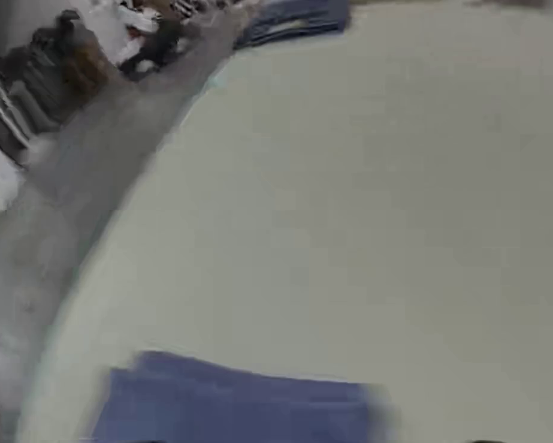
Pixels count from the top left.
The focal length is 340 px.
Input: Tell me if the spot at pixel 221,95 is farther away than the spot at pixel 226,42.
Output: no
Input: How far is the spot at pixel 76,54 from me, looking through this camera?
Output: about 3.43 m
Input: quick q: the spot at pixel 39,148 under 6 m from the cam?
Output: yes
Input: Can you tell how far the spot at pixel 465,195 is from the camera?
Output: about 0.30 m
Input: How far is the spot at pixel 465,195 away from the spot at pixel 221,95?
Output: about 0.46 m
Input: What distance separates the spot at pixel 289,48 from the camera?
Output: about 0.68 m
